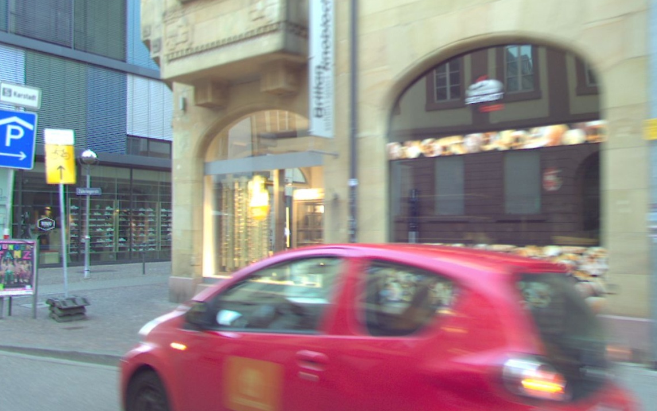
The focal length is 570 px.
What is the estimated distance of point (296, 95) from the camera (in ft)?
29.7

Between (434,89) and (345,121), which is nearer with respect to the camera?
(345,121)

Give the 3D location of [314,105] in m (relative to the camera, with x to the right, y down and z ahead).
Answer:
(-0.21, -1.45, 8.62)

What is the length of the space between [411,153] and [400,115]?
0.84 meters

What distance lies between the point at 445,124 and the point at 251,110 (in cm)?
349

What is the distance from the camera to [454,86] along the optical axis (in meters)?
9.67

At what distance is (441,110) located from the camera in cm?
1039

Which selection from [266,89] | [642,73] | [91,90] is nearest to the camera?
[642,73]

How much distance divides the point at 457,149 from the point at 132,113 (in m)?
18.9

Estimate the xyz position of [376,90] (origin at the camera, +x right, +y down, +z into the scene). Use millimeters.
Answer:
(676, -1570, 8038)

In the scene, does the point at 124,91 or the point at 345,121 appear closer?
the point at 345,121

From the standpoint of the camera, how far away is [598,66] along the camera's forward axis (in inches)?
245

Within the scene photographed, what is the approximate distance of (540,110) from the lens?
1135 cm

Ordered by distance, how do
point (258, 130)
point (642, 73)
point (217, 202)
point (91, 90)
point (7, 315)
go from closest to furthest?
point (642, 73)
point (7, 315)
point (217, 202)
point (258, 130)
point (91, 90)

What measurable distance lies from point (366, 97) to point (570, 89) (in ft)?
12.8

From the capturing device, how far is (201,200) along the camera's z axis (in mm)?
10832

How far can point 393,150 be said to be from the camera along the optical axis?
807 centimetres

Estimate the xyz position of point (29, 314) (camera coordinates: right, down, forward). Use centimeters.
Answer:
(-498, 177, 988)

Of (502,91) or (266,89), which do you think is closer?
(502,91)

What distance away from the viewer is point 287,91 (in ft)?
30.0

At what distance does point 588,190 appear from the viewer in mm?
11905

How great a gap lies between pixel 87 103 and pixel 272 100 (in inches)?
601

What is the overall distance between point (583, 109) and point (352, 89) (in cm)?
552
